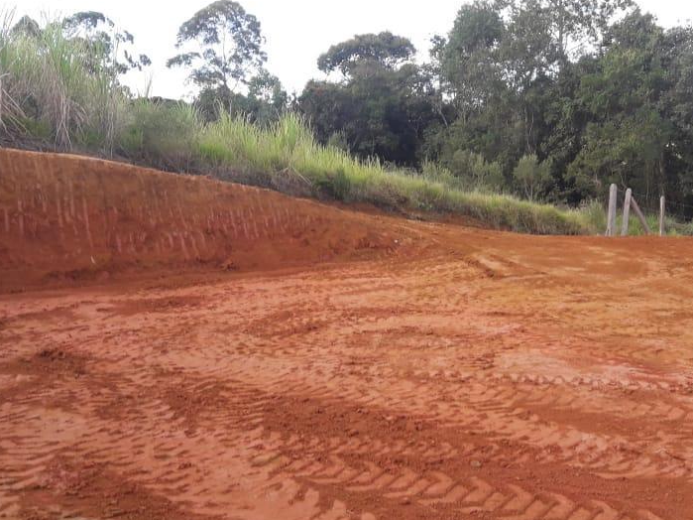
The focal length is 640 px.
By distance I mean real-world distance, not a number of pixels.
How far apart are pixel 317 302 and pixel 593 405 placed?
3529 mm

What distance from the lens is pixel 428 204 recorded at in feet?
47.1

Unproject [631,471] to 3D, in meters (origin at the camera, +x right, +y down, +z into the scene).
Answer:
(1.19, 0.89, 2.55)

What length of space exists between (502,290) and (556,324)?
175cm

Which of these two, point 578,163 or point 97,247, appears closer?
point 97,247

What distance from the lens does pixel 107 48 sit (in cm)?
1148

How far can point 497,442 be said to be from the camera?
2898 mm

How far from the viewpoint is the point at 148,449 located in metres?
2.98

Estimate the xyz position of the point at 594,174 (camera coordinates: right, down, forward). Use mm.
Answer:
(9735, -3371, 24297)

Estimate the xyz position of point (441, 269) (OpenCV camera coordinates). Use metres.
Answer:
(1.27, 0.13, 8.41)

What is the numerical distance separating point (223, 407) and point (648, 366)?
2.67 m

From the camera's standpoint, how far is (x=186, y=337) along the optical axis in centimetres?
506

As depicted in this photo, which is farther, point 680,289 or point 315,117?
point 315,117

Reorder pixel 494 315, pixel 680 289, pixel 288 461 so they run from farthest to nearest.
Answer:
pixel 680 289 > pixel 494 315 > pixel 288 461

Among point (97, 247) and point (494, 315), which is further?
point (97, 247)

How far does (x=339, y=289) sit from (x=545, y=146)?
21825 mm

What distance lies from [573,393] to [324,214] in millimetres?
6708

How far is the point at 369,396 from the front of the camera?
11.7 feet

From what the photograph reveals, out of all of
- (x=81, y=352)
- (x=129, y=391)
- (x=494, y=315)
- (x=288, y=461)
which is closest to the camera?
(x=288, y=461)

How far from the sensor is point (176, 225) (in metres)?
8.63

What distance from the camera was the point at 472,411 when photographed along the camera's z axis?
328cm

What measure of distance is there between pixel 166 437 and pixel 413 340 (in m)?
2.22

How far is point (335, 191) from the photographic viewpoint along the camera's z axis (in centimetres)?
1270
